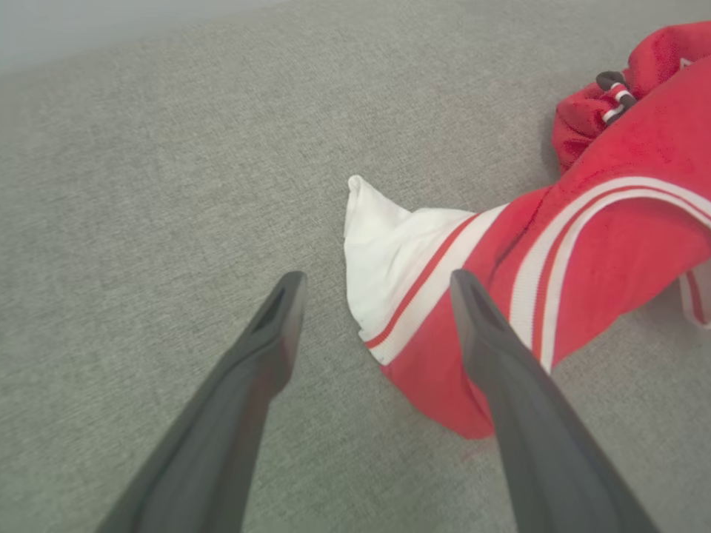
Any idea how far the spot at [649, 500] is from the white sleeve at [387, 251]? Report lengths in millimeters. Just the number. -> 166
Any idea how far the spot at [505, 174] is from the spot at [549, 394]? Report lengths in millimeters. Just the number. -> 172
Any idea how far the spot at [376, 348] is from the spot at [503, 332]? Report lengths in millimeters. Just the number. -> 89
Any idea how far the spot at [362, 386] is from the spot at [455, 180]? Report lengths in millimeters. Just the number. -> 123
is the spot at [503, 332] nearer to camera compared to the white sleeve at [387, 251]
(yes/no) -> Yes.
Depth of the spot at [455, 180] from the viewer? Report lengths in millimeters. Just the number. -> 202
